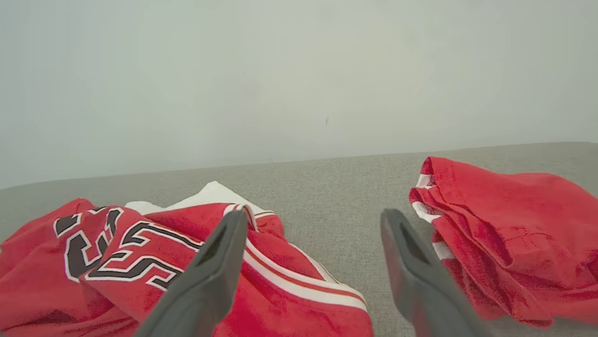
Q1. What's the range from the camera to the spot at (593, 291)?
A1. 19.1 cm

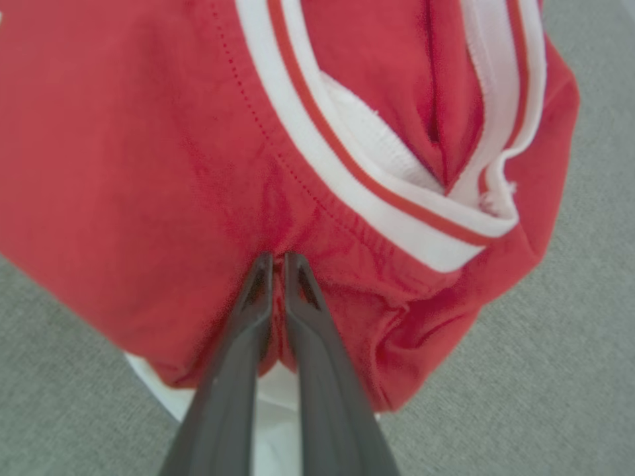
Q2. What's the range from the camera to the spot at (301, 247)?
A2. 10.2 cm

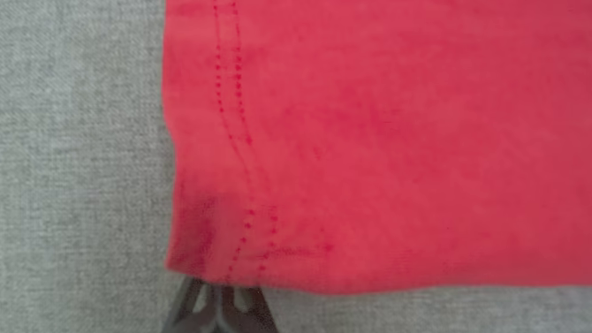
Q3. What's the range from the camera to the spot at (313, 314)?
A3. 9.6 cm

